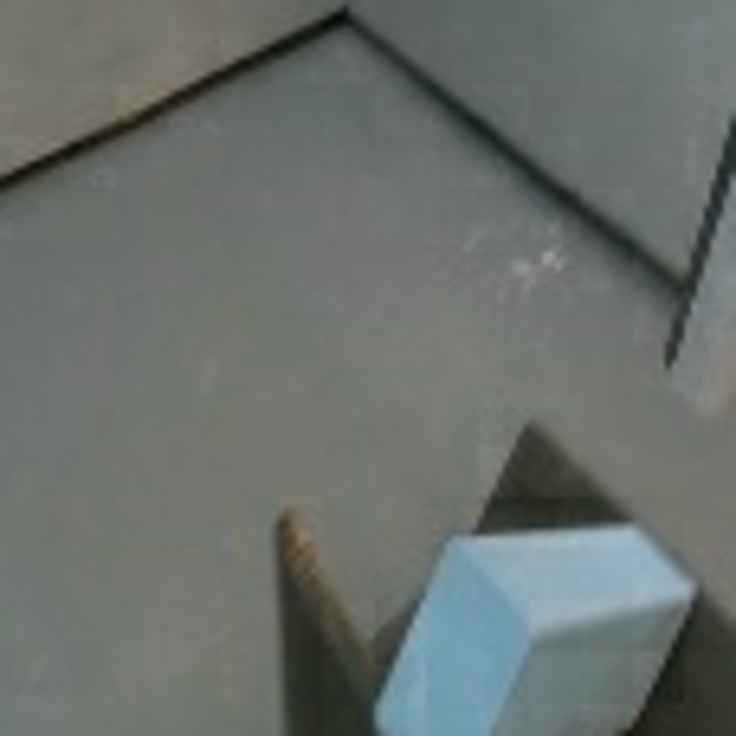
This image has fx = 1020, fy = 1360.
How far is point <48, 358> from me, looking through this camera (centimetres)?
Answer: 40cm
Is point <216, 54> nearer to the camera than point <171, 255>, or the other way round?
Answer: Point <171, 255>
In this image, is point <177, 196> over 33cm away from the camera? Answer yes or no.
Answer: Yes
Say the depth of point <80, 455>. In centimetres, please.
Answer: 37cm
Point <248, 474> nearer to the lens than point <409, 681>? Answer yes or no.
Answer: No
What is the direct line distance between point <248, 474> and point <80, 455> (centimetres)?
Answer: 6cm
